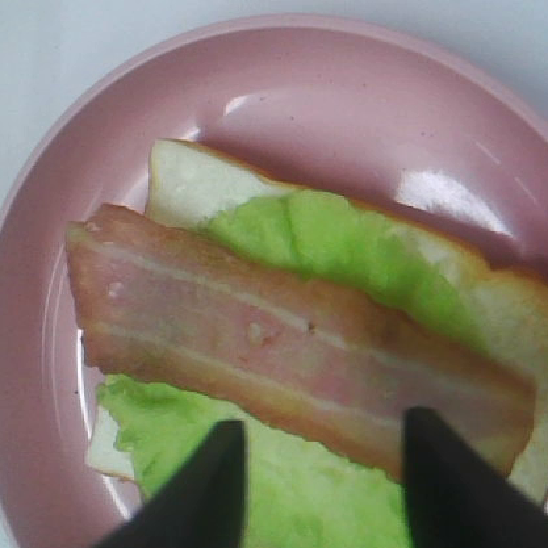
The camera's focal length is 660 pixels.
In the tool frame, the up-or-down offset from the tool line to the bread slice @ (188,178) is 3.4 centimeters up.
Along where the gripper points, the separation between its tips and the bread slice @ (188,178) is 9.3 centimeters.
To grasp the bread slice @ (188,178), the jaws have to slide left.
